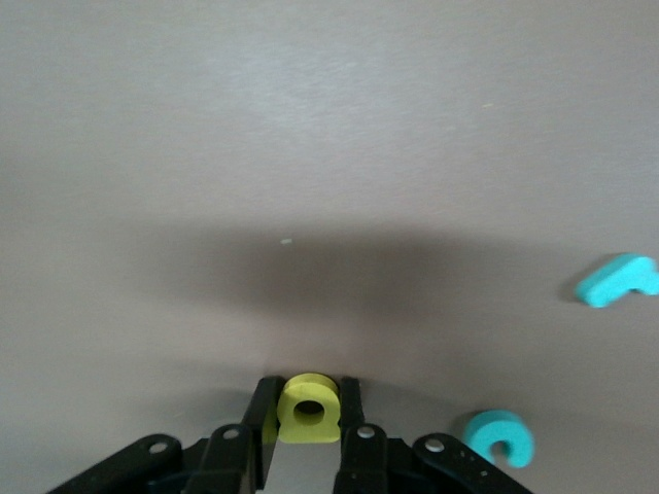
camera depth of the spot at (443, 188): 14cm
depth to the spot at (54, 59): 14cm
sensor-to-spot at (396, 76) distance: 14cm
